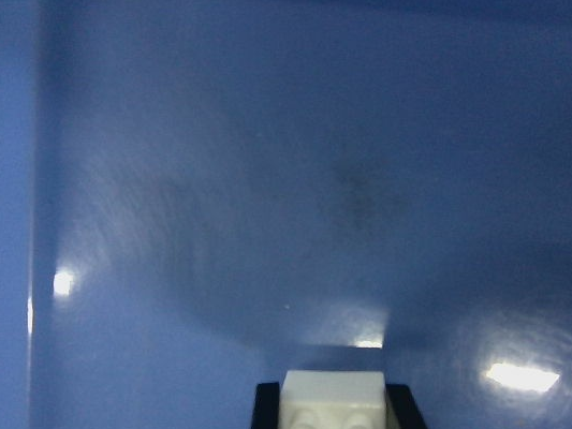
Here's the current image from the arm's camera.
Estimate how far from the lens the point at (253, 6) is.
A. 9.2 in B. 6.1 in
B
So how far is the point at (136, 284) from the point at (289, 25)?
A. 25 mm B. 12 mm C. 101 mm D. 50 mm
C
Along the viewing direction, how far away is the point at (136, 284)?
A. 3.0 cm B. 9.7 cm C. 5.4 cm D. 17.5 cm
D
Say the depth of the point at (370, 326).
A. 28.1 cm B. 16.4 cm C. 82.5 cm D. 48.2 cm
B
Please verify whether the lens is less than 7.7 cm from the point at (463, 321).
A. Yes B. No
B
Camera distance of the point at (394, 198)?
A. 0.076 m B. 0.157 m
B
